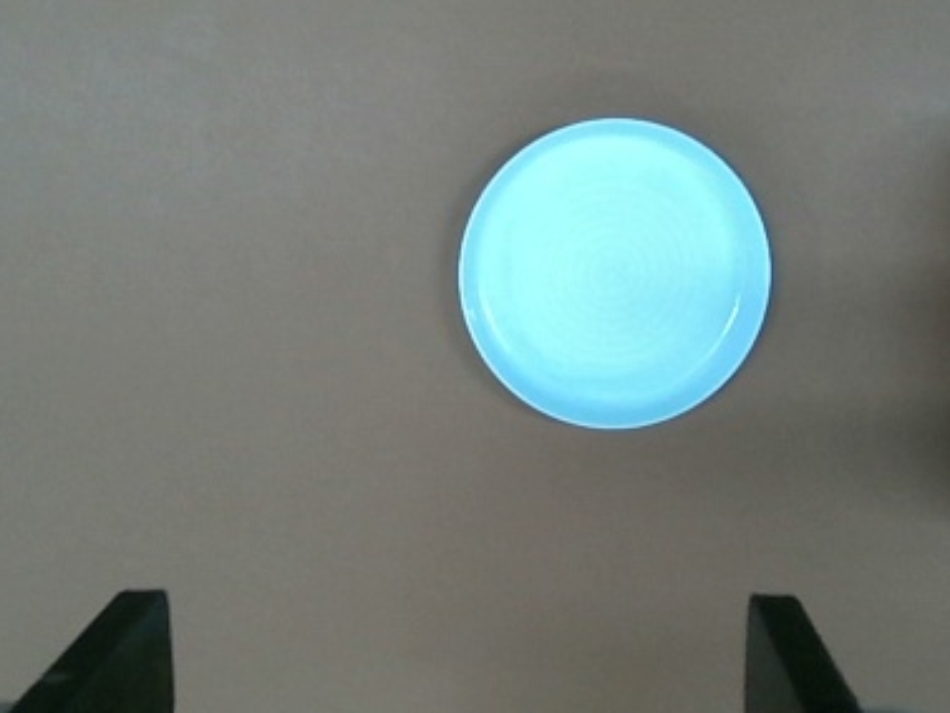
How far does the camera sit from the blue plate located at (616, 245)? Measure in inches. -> Around 23.5 in.
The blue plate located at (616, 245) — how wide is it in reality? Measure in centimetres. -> Close to 18.7 cm.
